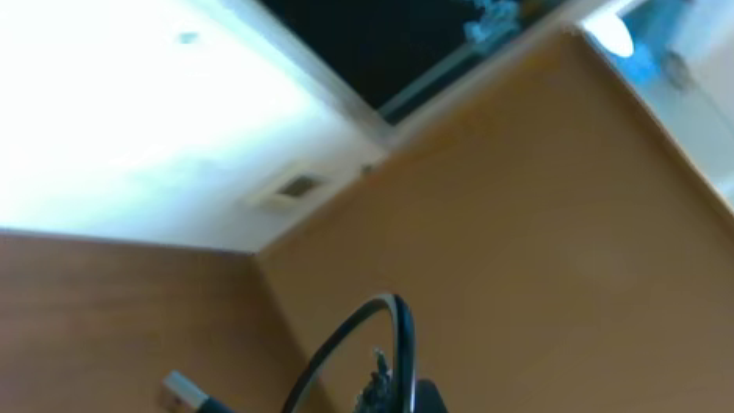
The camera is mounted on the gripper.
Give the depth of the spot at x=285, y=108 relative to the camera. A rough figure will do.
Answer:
28 in.
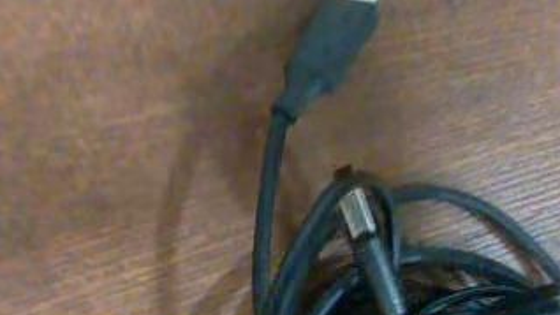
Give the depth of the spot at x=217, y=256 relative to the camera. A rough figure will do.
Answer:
6 in.
